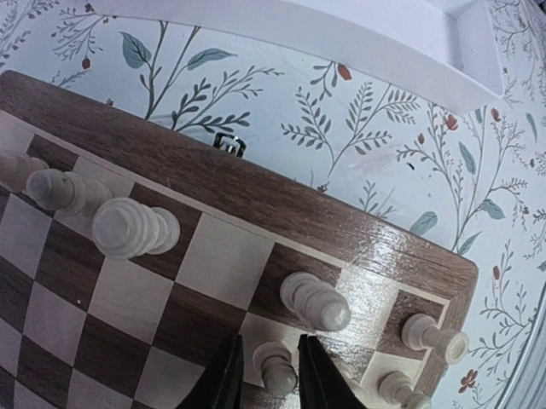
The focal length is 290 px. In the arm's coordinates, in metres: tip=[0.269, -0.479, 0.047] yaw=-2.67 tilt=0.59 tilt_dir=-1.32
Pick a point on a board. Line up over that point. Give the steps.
Board: at (105, 332)
Where the gripper would land: (266, 334)
Offset right in the image ~ -0.067 m
Offset up in the image ~ -0.002 m
Image right, in the arm's axes = (cos(yaw), sin(yaw)) = (cos(-2.67), sin(-2.67)) = (-0.891, -0.454)
Image up, in the arm's axes = (-sin(yaw), cos(yaw)) = (0.454, -0.891)
Move = offset right * image right + offset up * image up = -0.067 * (-0.891, -0.454) + (-0.002) * (0.454, -0.891) = (0.059, 0.032) m
Goal = tip + move = (0.269, -0.479) + (0.059, 0.032) = (0.328, -0.447) m
Distance to move = sqrt(0.059**2 + 0.032**2) = 0.067 m
Already lined up (within 0.02 m)? 0.067 >= 0.02, so no
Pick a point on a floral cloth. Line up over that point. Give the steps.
Floral cloth: at (459, 181)
Where the gripper would land: (266, 334)
Offset right in the image ~ 0.126 m
Offset up in the image ~ 0.071 m
Image right, in the arm's axes = (cos(yaw), sin(yaw)) = (cos(-2.67), sin(-2.67)) = (-0.891, -0.454)
Image up, in the arm's axes = (-sin(yaw), cos(yaw)) = (0.454, -0.891)
Move = offset right * image right + offset up * image up = 0.126 * (-0.891, -0.454) + 0.071 * (0.454, -0.891) = (-0.080, -0.120) m
Goal = tip + move = (0.269, -0.479) + (-0.080, -0.120) = (0.189, -0.599) m
Distance to move = sqrt((-0.080)**2 + (-0.120)**2) = 0.144 m
Already lined up (within 0.02 m)? 0.144 >= 0.02, so no
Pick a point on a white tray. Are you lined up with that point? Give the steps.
White tray: at (431, 47)
Where the gripper would land: (266, 334)
Offset right in the image ~ 0.121 m
Offset up in the image ~ 0.169 m
Image right, in the arm's axes = (cos(yaw), sin(yaw)) = (cos(-2.67), sin(-2.67)) = (-0.891, -0.454)
Image up, in the arm's axes = (-sin(yaw), cos(yaw)) = (0.454, -0.891)
Move = offset right * image right + offset up * image up = 0.121 * (-0.891, -0.454) + 0.169 * (0.454, -0.891) = (-0.031, -0.206) m
Goal = tip + move = (0.269, -0.479) + (-0.031, -0.206) = (0.238, -0.685) m
Distance to move = sqrt((-0.031)**2 + (-0.206)**2) = 0.208 m
Lined up (within 0.02 m)? 0.208 >= 0.02, so no
